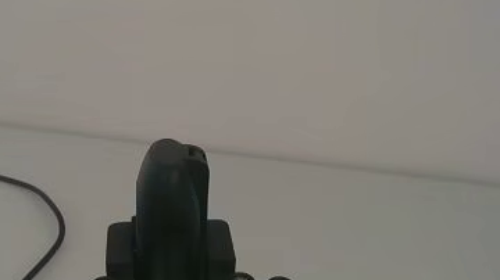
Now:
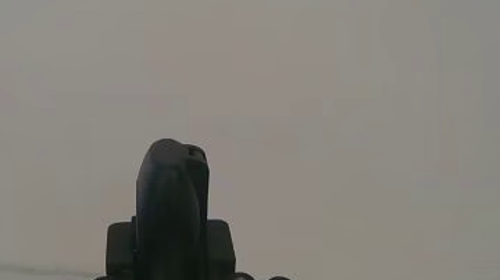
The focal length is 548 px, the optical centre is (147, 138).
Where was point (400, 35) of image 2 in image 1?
out of view
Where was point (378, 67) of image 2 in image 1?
out of view
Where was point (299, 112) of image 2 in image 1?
out of view
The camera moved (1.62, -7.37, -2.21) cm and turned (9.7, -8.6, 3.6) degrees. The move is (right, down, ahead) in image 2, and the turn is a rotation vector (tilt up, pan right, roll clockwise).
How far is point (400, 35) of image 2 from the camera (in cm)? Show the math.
In image 1: out of view, so can't triangulate
Depth ≈ 46.5 cm
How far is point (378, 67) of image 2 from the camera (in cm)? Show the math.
In image 1: out of view, so can't triangulate
Depth ≈ 47.9 cm
